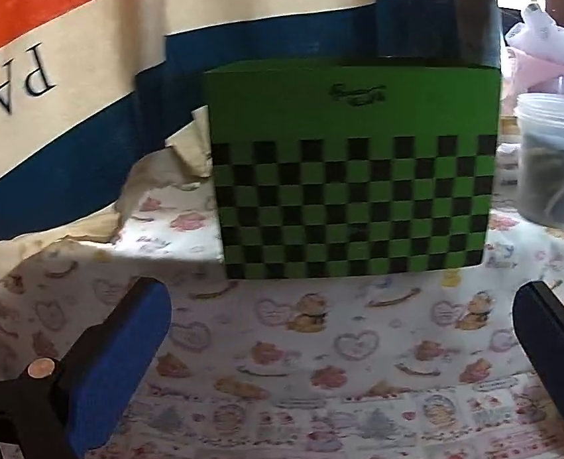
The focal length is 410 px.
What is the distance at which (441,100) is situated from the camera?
20.8 cm

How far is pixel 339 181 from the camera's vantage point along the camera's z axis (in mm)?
233

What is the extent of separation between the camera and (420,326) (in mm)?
304

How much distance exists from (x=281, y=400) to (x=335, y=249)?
0.549ft

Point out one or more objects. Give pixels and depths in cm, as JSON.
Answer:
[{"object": "green checkered box", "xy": [354, 185], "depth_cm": 23.4}]

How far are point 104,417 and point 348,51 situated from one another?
0.318m

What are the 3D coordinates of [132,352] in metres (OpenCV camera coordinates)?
(-0.037, 0.031, 0.092)

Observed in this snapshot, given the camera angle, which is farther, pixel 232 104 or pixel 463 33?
pixel 463 33

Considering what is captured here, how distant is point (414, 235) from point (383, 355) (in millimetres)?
123

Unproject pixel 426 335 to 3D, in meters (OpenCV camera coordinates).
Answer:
(0.113, 0.089, 0.308)

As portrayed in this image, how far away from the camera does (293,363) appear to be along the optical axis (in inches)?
12.72

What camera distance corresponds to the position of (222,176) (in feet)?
0.776

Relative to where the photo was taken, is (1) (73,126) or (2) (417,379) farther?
(2) (417,379)

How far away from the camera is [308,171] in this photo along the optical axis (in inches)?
9.12

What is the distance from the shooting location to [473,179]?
0.228 metres

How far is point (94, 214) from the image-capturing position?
0.956 ft

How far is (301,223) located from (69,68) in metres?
0.195

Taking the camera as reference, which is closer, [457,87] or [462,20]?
[457,87]
